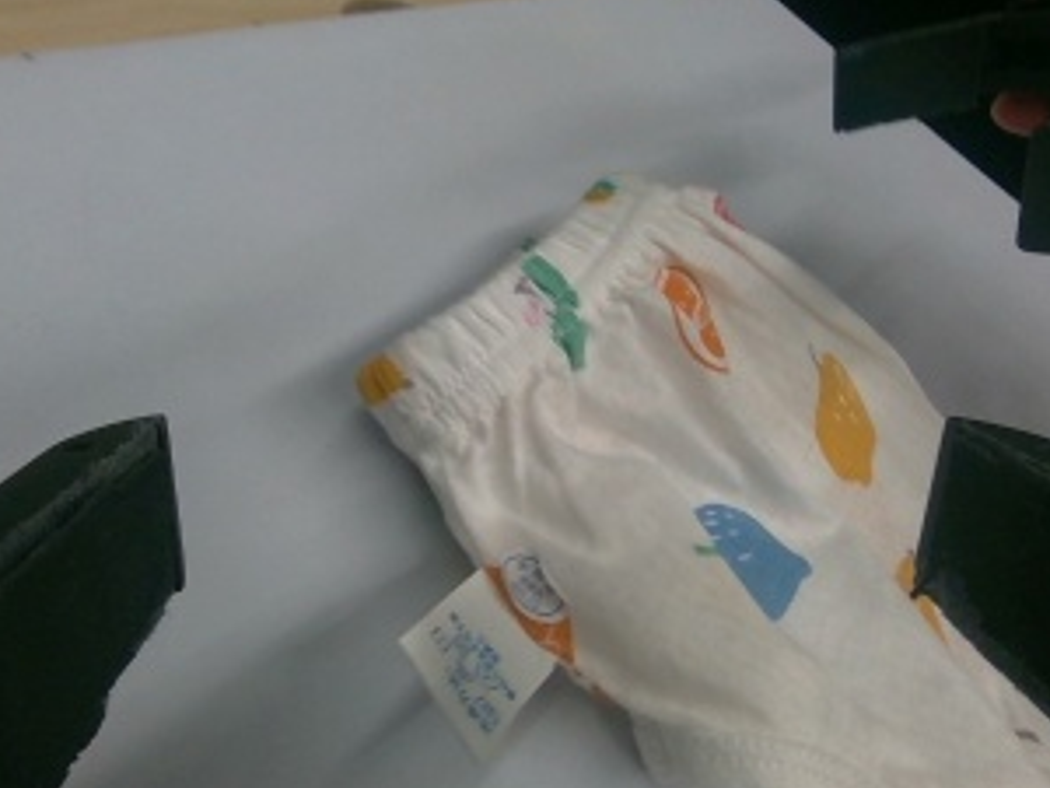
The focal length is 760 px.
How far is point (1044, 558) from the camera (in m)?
0.072
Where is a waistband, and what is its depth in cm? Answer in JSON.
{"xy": [561, 295], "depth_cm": 15.6}
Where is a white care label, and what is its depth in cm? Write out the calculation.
Location: (474, 660)
Opposite edges: (435, 610), (519, 712)
Size in the image = √((519 - 435)² + (712 - 610)²) = 132 px
Physical size ≈ 2.2 cm
Depth = focal length × physical size / size in the image = 760 × 2.2 / 132 = 12.7 cm
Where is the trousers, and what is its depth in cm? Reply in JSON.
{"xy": [719, 499], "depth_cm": 16.1}
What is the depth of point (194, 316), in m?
0.162
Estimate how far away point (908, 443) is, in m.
0.212
